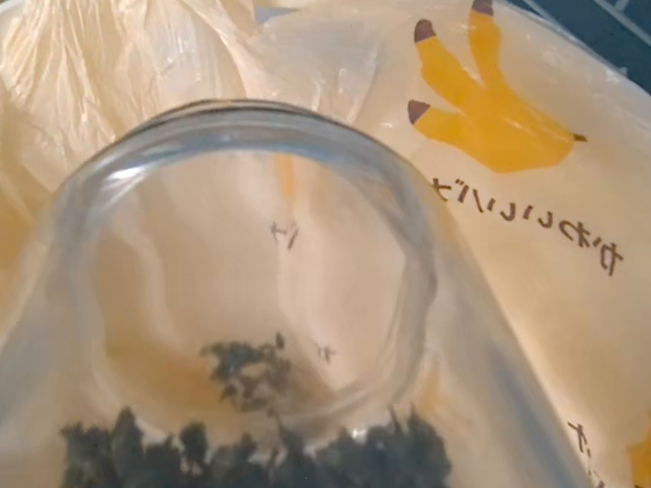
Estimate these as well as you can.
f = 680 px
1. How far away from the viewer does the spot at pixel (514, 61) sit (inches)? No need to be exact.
8 in
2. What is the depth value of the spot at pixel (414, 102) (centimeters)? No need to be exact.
22 cm
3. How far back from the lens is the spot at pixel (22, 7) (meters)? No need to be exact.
0.20 m
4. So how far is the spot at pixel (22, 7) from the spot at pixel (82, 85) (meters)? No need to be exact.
0.03 m
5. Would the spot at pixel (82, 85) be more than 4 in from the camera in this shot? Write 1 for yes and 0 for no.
1
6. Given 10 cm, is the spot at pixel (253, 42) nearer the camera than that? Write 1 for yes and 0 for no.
0
